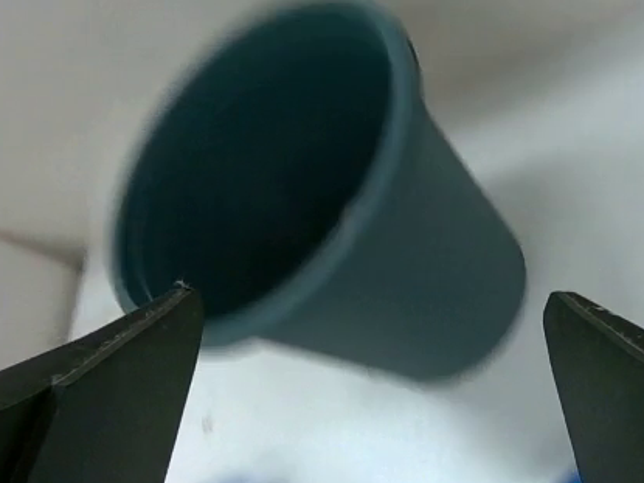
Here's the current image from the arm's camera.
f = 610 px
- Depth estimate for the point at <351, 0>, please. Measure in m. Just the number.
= 0.358
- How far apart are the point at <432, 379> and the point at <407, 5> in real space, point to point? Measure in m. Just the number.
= 0.306
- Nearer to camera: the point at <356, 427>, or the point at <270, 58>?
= point at <270, 58>
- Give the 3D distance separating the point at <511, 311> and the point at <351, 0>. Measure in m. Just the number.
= 0.265
